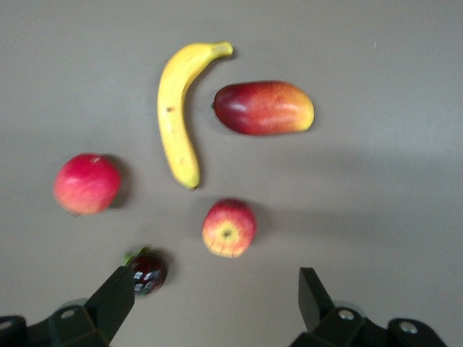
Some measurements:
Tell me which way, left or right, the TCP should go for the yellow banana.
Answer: left
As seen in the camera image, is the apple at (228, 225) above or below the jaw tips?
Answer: above
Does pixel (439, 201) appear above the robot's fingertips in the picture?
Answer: yes
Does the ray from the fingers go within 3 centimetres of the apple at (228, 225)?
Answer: yes
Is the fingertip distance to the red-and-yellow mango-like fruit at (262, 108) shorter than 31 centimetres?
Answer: yes
